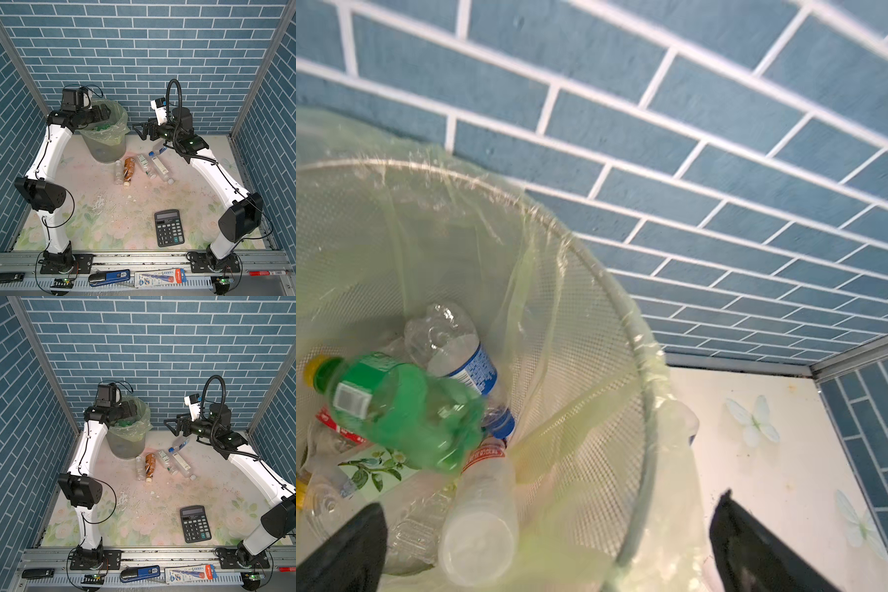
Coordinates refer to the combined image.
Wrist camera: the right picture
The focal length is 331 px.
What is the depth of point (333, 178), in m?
0.20
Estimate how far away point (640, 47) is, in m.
0.21
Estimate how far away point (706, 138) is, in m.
0.26
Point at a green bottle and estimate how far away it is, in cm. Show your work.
Location: (398, 405)
Edge pixels: (310, 378), (482, 440)
Span in pixels = √((482 - 310)² + (440 - 378)²) = 183 px
Real span ≈ 14.8 cm
Depth = focal length × real span / span in pixels = 331 × 14.8 / 183 = 26.8 cm
